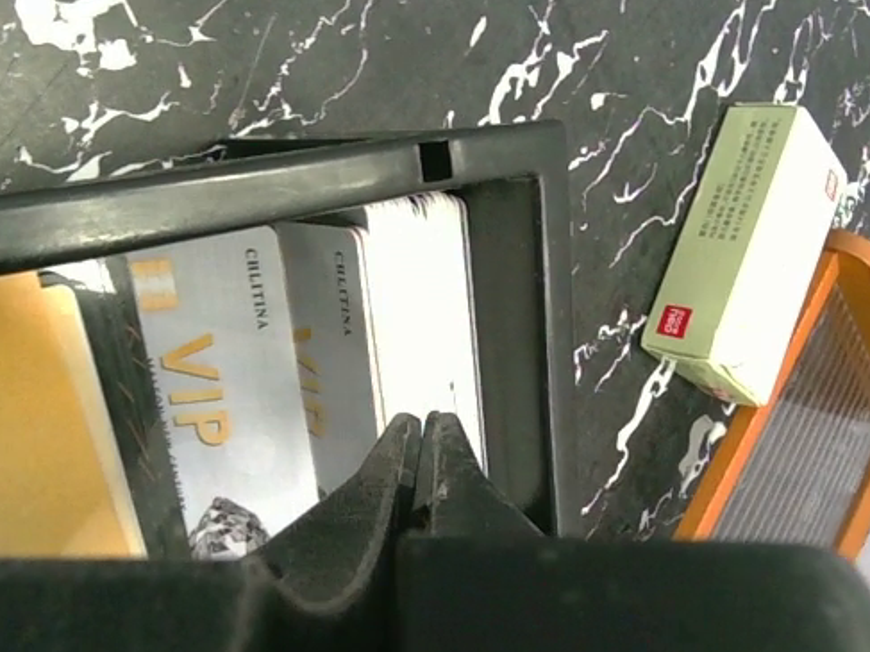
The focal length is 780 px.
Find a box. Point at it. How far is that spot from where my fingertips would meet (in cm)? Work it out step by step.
Where the fingertips would meet: pixel (421, 428), depth ≈ 14.9 cm
Box: pixel (736, 279), depth ≈ 29.7 cm
Forward = object depth - fingertip depth = 29.7 - 14.9 = 14.8 cm
Right of the fingertips ≈ 11.3 cm
Down from the fingertips ≈ -4.0 cm
Straight-line distance = √(forward² + right² + down²) = √(14.8² + 11.3² + (-4.0)²) = 19.0 cm
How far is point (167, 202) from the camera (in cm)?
10.4
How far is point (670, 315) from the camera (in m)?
0.309
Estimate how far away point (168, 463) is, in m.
0.172
